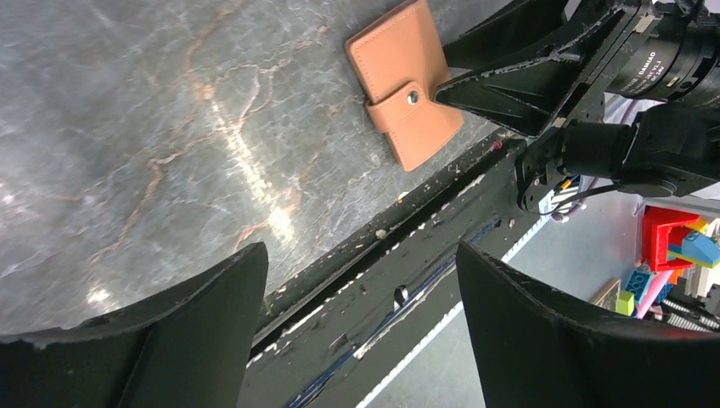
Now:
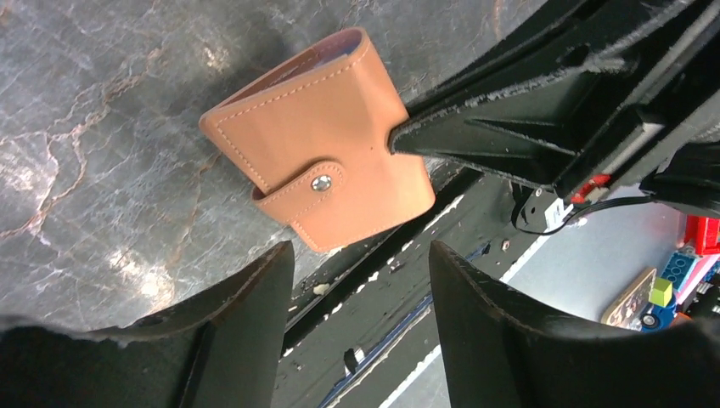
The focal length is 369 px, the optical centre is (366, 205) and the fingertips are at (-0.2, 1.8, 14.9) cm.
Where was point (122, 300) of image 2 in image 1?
[271, 197]
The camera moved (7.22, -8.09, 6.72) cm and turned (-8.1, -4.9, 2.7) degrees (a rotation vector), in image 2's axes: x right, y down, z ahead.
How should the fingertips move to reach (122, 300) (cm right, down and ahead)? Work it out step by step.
Match in image 1: (271, 197)
Lens distortion: small
Corrected for the turn = (271, 197) rotated by (8.1, 4.9, -2.7) degrees = (302, 149)
Disparity in x = 302 - 122 = 180 px
Pixels from centre = 302 - 366 = -64 px
Depth = (focal length * move right - pixels from centre * move ahead) / disparity = (369 * 7.22 - (-64) * 6.72) / 180 = (2664.18 - (-430.08)) / 180 = 3094.26 / 180 = 17.2 cm
Right of the camera = (x - centre x) * depth / focal length = (122 - 366) * 17.2 / 369 = -11.4 cm
Down from the camera = (y - centre y) * depth / focal length = (300 - 205) * 17.2 / 369 = 4.4 cm
From the fingertips = (right, down, depth) - fingertips = (-11.4, 4.4, 17.2) - (-0.2, 1.8, 14.9) = (-11.2, 2.6, 2.3) cm
Between the fingers? no
